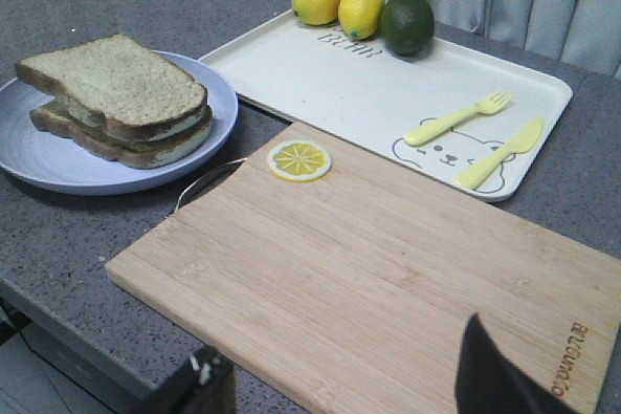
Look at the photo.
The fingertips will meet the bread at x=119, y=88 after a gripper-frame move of 19.2 cm left, 3.5 cm up and 37.4 cm forward.
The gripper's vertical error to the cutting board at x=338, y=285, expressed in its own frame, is 9.2 cm down.
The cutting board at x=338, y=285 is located 25.8 cm from the end effector's fingertips.
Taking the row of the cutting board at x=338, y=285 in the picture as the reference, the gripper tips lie below it.
